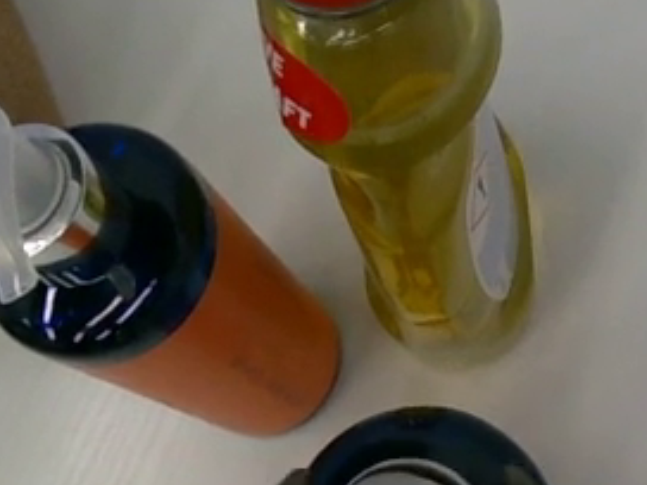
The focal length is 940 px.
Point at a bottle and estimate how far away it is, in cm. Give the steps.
Location: (120, 269)
Edge pixels: (76, 365), (166, 145)
Size in the image = sqrt((166 - 76)^2 + (365 - 145)^2) = 238 px
Physical size ≈ 5.3 cm
Distance = focal length * physical size / size in the image = 940 * 5.3 / 238 = 20.9 cm
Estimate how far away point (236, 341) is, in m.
0.24
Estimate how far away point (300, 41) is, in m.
0.16
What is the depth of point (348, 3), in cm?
15.3
